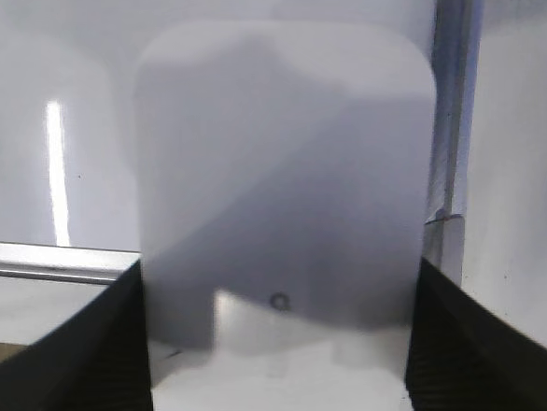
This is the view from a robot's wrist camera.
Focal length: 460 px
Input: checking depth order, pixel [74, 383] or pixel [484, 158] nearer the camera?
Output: pixel [74, 383]
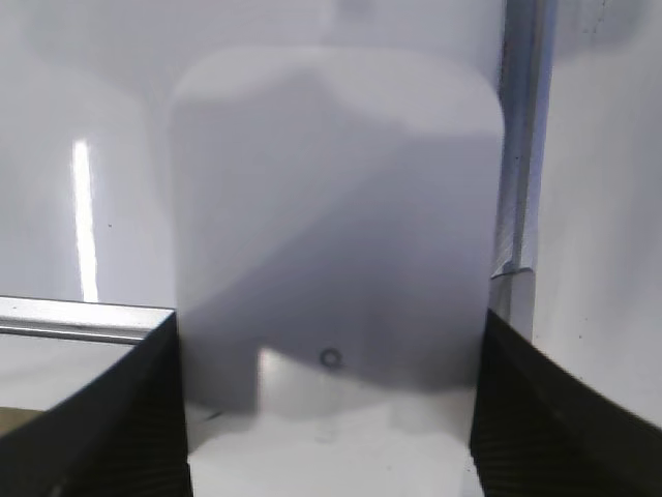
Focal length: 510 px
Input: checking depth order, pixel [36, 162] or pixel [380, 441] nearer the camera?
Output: pixel [380, 441]
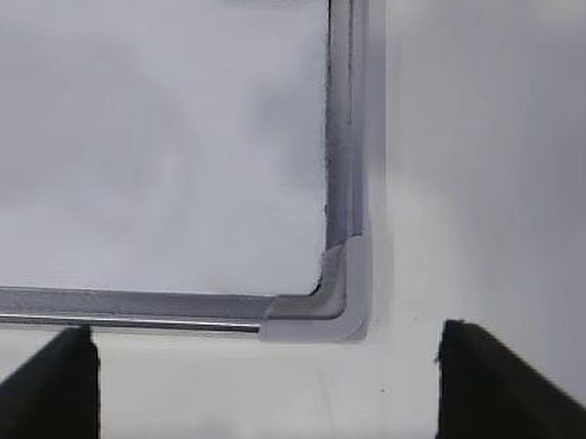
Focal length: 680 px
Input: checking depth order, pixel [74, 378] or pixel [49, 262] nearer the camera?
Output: pixel [74, 378]
